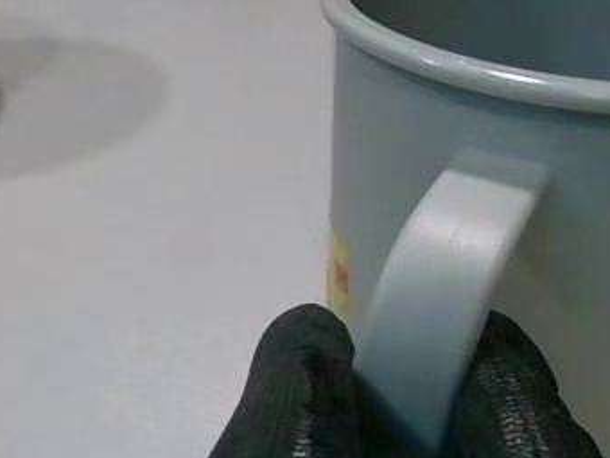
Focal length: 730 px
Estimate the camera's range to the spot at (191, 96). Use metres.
0.378 m
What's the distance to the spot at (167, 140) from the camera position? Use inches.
13.3 in
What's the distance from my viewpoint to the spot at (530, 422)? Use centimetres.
6.6 cm
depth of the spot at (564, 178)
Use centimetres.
9.2 cm
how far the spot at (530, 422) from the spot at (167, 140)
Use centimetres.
28.9 cm
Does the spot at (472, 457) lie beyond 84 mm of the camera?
No
